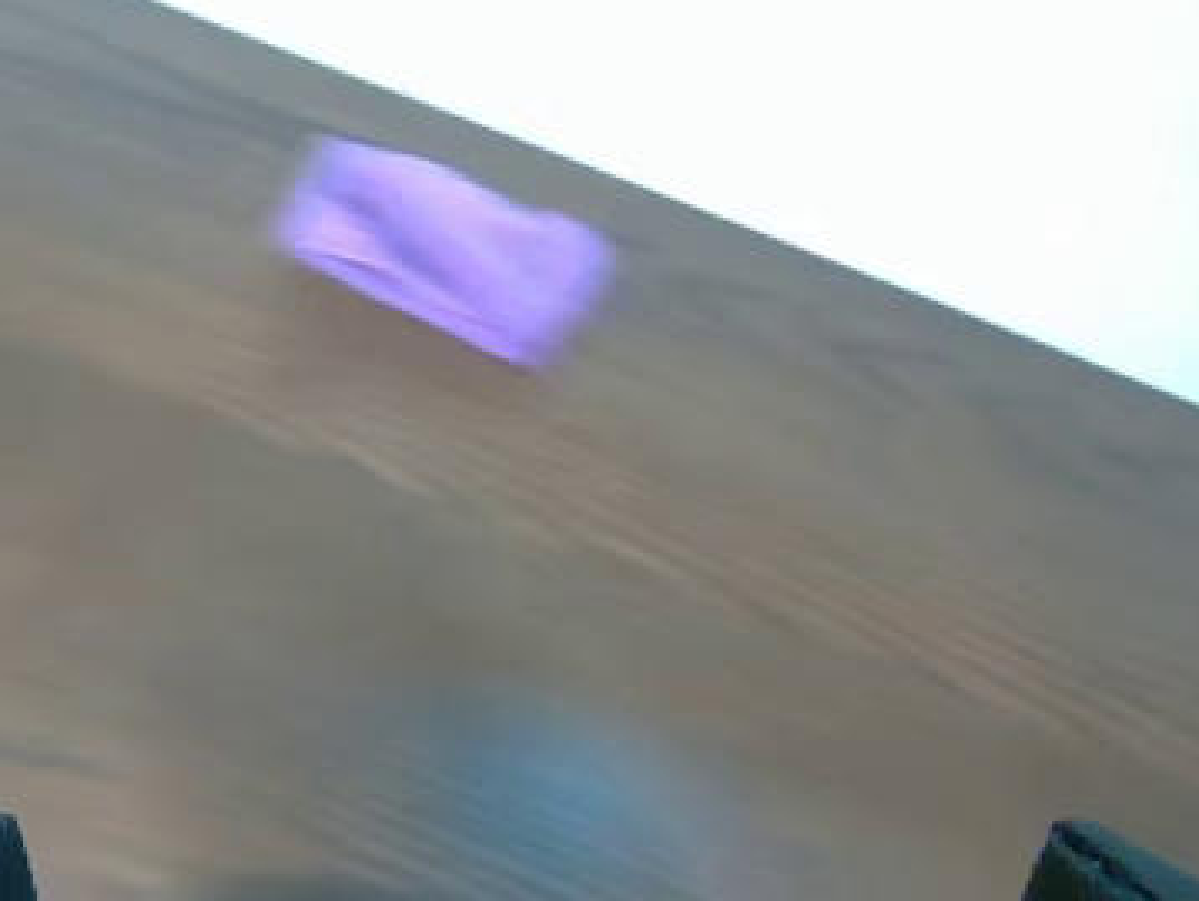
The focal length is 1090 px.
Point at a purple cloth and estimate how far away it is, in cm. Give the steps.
Location: (490, 266)
Edges: (295, 189), (586, 308)
Apparent size = sqrt((586 - 295)^2 + (308 - 189)^2) = 314 px
Real size ≈ 17.5 cm
Distance = focal length * real size / apparent size = 1090 * 17.5 / 314 = 60.7 cm
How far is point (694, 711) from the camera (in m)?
0.480
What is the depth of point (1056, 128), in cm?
69.9
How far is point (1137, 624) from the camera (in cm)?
59.5
